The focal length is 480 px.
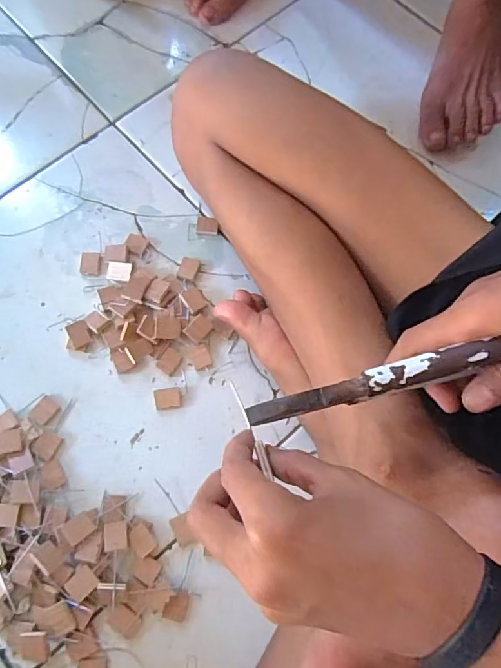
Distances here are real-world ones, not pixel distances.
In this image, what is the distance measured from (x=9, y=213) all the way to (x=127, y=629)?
0.428 m

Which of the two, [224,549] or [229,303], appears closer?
[224,549]

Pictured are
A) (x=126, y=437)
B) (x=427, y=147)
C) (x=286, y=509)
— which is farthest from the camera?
(x=427, y=147)

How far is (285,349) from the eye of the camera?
1.393 feet

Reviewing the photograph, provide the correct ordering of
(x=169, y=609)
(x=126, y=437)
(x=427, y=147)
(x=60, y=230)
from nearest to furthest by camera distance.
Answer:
(x=169, y=609)
(x=126, y=437)
(x=60, y=230)
(x=427, y=147)

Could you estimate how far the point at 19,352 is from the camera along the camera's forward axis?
458 mm

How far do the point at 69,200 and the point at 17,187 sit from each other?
64 millimetres

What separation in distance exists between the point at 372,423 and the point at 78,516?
0.261m

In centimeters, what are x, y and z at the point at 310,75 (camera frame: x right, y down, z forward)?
(7.2, -32.2, 59.9)

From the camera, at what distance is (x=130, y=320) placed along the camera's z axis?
46.2 cm

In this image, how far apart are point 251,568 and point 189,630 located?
23.7cm

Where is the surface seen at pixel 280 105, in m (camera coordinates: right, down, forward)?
(0.025, -0.197, 0.412)

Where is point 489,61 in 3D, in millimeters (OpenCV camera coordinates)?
(252, -292, 533)

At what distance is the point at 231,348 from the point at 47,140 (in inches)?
13.04

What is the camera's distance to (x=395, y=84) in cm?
58.8

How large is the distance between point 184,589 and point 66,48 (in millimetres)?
631

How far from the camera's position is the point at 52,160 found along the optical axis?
0.525 m

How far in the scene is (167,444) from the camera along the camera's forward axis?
44.4 cm

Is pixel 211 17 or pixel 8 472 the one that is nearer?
pixel 8 472

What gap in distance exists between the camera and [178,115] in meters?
0.431

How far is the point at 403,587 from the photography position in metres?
0.206

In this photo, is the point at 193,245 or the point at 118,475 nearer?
the point at 118,475

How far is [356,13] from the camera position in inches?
24.69
